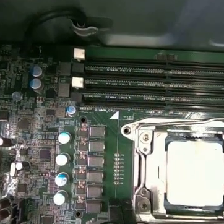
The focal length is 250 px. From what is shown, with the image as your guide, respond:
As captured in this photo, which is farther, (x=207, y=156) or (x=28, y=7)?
(x=207, y=156)

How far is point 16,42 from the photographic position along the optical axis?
184mm

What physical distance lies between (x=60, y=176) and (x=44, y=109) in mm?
50

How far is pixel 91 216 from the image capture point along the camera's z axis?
0.556ft

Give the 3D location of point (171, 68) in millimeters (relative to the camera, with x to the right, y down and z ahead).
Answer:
(44, -32, 184)

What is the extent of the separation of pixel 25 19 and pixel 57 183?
109 mm

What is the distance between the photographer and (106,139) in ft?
0.58

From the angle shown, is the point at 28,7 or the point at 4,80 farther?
the point at 4,80

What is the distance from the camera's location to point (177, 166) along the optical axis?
0.17 meters

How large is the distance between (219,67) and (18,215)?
0.18 metres

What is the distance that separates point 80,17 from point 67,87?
0.05 meters

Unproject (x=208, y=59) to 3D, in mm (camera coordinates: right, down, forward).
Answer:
(73, -40, 186)

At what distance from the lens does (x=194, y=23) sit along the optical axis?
156mm

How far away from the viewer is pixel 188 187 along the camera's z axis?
16.7 cm

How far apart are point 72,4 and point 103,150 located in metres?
0.10

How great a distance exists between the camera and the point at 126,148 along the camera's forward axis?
176 millimetres

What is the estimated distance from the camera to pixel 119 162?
175 millimetres

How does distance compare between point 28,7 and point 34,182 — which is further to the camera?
point 34,182

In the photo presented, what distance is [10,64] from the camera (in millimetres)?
182

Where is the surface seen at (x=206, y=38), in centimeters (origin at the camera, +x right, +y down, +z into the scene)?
(6.6, -5.2, 17.4)

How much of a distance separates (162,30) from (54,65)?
0.08 m
